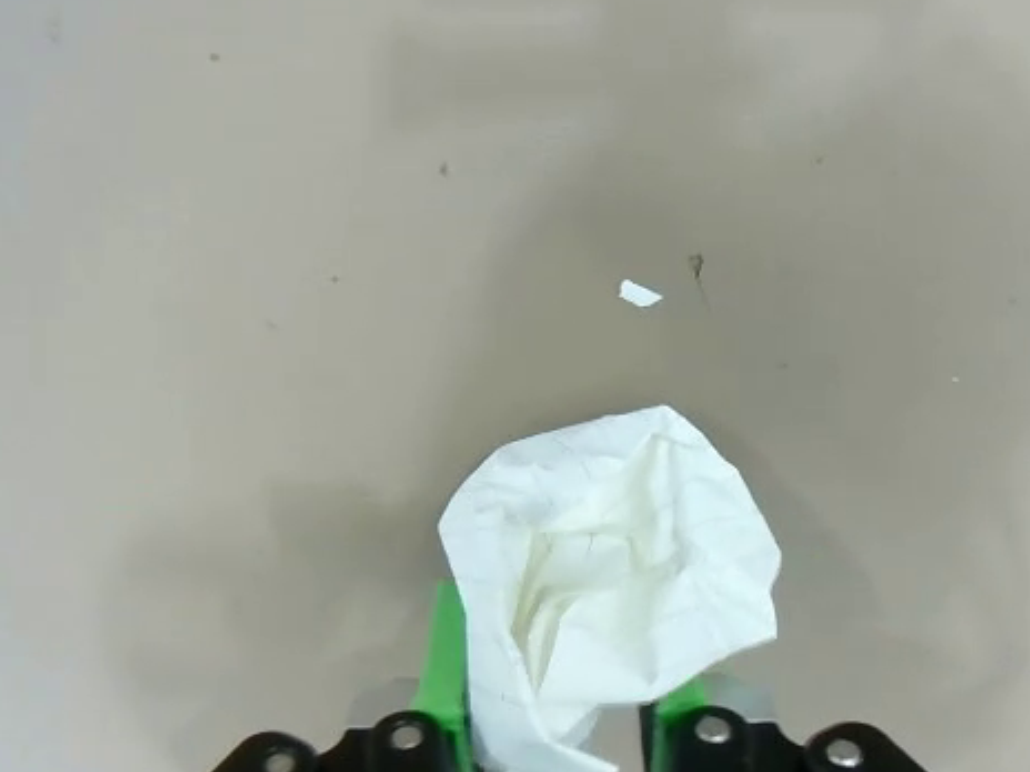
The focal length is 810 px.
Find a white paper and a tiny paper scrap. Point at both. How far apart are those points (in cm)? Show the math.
White paper: at (616, 557), depth: about 12.3 cm
Tiny paper scrap: at (629, 291), depth: about 13.0 cm
Gap in the image plane: about 4.2 cm
Depth gap = 13.0 - 12.3 = 0.7 cm
Straight-line distance = sqrt(gap in the image plane^2 + depth gap^2) = sqrt(4.2^2 + 0.7^2) = 4.3 cm
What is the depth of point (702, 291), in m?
0.129
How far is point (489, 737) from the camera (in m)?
0.113
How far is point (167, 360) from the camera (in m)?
0.136
